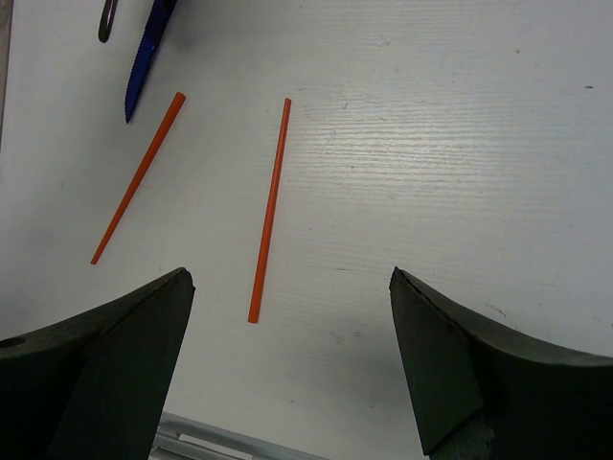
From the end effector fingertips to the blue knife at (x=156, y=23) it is 31.0 cm.
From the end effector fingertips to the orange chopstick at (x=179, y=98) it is 25.6 cm.
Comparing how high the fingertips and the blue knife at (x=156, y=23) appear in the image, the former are lower.
